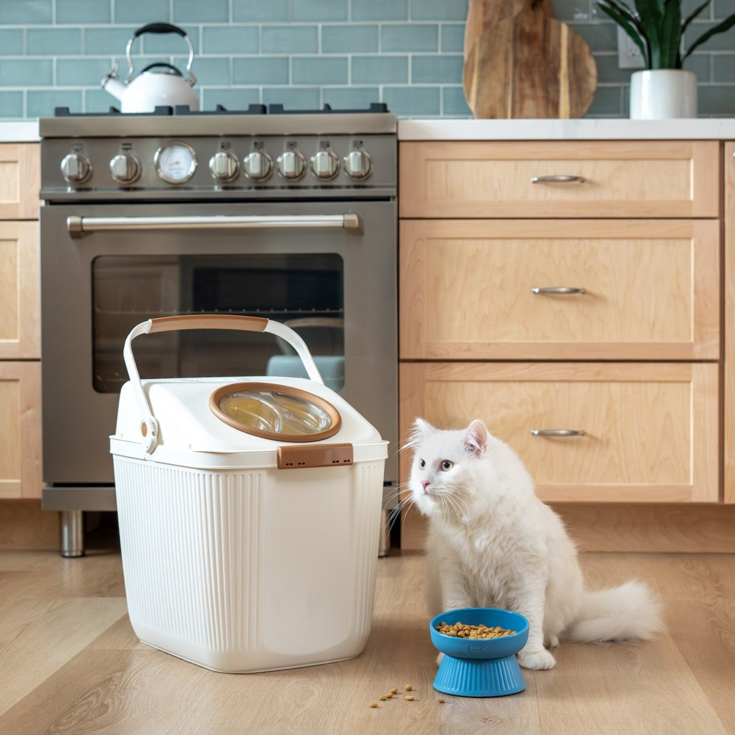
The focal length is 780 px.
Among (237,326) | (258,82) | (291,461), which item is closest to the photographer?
(291,461)

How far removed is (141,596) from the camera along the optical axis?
130 centimetres

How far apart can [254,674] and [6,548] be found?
1.22 meters

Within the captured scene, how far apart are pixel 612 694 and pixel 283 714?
1.55ft

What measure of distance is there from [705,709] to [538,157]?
134cm

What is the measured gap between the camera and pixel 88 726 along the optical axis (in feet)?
3.34

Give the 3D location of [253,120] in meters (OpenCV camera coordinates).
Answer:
(-0.28, -0.62, 1.95)

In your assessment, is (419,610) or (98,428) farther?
(98,428)

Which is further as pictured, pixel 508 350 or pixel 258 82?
pixel 258 82

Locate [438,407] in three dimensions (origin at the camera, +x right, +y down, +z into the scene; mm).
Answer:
(181, 102, 1980)

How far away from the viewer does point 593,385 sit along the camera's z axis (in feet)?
6.41

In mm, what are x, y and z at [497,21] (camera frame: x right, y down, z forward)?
(409, -1084, 2443)

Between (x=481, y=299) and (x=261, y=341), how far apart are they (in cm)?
57

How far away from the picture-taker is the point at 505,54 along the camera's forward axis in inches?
92.3

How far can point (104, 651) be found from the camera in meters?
1.31

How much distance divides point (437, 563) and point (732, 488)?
3.33 ft

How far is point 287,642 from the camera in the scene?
1182 millimetres

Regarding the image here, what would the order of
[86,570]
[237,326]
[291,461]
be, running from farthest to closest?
[86,570], [237,326], [291,461]

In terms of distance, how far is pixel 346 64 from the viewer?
2.57 m

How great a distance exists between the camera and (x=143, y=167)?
1944 mm

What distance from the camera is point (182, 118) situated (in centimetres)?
194

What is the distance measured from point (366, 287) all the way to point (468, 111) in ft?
3.17
